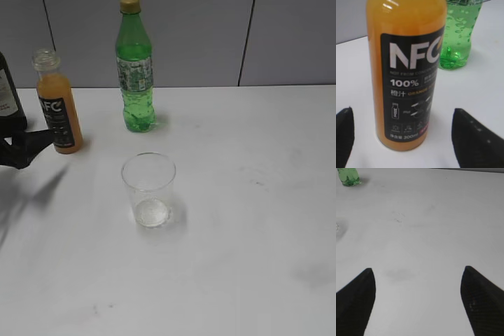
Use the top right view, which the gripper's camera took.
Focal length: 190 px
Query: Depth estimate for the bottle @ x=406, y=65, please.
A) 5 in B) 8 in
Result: A
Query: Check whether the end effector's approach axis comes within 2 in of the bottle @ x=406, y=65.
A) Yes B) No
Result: A
